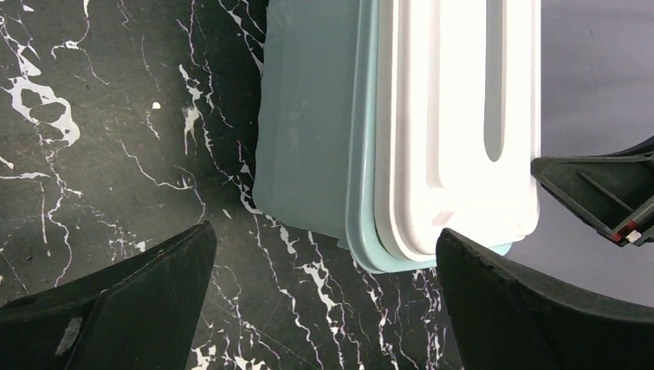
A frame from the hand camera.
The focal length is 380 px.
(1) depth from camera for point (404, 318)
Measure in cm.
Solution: 47.2
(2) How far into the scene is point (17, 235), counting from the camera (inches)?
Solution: 8.2
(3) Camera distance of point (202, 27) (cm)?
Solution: 28.1
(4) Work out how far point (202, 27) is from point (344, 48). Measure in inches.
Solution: 5.0
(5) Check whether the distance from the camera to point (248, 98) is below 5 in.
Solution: no
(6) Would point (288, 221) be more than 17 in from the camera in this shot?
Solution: no
